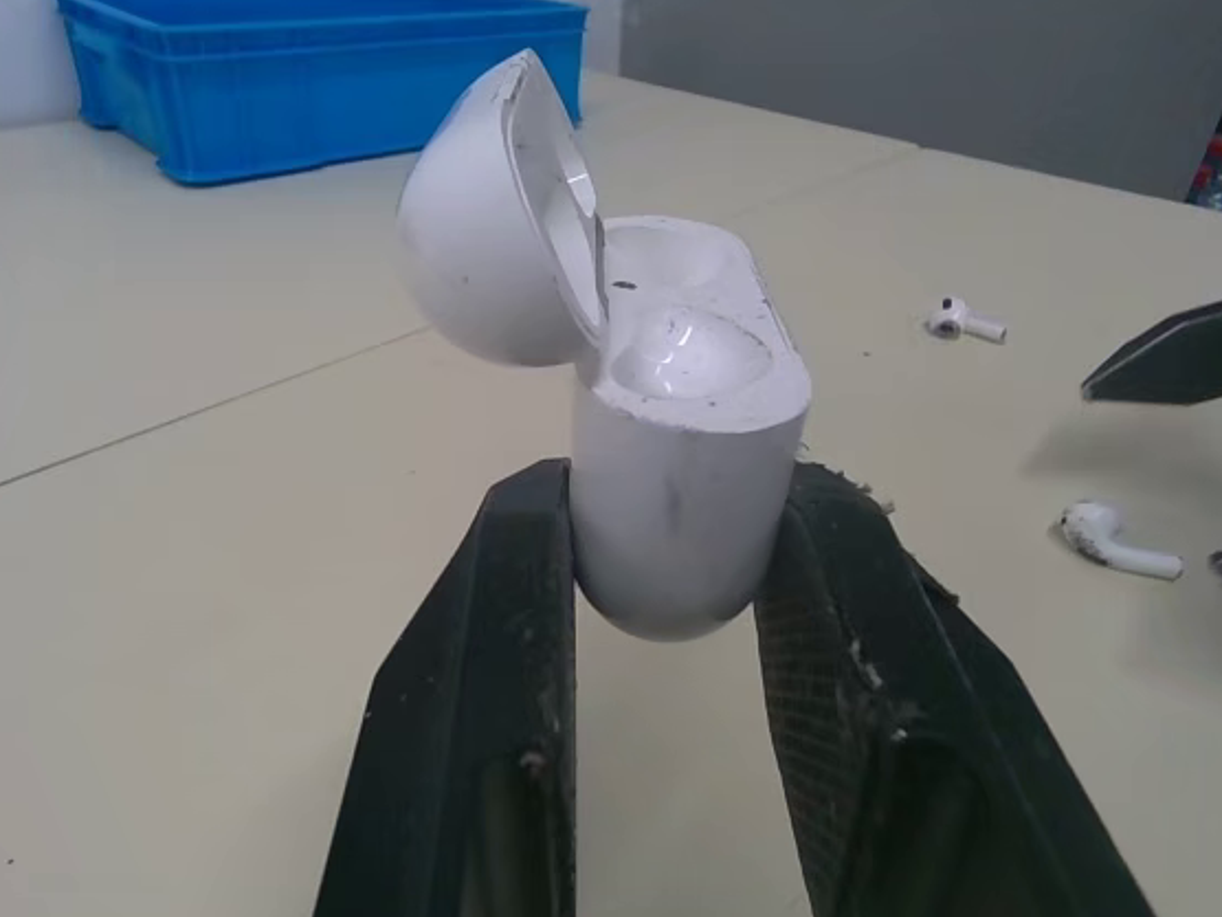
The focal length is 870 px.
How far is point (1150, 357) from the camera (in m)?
0.23
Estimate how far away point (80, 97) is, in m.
0.57
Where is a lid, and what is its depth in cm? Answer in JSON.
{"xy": [500, 227], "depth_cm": 6.6}
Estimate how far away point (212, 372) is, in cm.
29.8
